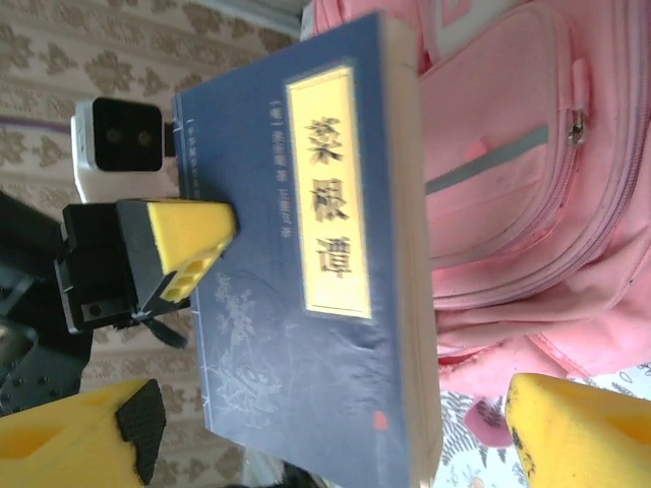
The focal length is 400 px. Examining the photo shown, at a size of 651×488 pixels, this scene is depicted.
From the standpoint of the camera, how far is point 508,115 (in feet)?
0.754

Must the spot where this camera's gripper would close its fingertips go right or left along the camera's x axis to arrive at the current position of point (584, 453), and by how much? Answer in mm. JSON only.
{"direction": "right", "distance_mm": 42}

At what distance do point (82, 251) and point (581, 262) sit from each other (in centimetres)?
24.8

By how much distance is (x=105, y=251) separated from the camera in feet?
0.694

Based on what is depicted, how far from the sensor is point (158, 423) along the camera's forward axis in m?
0.092

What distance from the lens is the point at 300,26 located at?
0.752 m

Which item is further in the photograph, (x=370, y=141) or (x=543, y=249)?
(x=543, y=249)

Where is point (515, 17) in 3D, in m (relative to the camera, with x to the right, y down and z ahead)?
(0.107, -0.129, 0.225)

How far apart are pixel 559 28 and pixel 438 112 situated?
9.1 centimetres

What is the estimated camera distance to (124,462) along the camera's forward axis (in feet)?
0.255

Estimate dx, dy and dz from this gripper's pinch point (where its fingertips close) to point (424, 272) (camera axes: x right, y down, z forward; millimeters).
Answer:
(34, -25, 50)

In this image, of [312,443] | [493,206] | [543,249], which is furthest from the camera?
[493,206]

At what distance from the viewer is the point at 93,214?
209 millimetres

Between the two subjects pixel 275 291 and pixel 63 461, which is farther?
pixel 275 291

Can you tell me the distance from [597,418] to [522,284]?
0.157m

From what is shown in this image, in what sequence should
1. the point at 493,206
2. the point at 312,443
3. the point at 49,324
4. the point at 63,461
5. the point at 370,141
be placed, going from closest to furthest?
the point at 63,461
the point at 370,141
the point at 312,443
the point at 493,206
the point at 49,324

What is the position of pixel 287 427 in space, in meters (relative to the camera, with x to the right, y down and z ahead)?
(-0.019, 0.083, 0.179)

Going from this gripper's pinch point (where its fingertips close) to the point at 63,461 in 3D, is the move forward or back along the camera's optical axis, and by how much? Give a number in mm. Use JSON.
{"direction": "back", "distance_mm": 33}

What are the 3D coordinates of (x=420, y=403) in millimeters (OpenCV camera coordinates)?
(33, 57, 141)

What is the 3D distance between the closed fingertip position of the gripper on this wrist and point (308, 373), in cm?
7.6

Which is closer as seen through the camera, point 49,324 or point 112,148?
point 112,148

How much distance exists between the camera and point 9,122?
1.911 ft

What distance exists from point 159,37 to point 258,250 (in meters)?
0.654

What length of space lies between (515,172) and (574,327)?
0.087 meters

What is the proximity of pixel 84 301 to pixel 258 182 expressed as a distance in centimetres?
11.7

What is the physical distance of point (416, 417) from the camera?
0.140m

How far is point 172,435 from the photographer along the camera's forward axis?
0.736 meters
